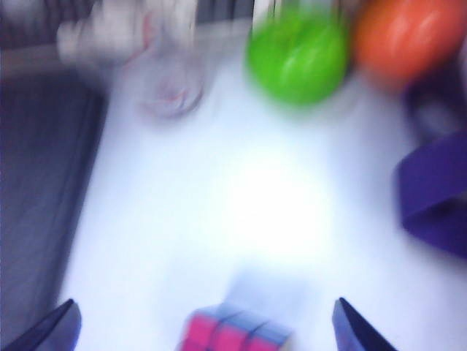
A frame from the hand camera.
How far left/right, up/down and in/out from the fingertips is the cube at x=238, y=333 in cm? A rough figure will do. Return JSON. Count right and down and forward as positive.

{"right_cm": 1, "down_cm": 10, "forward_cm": 6}

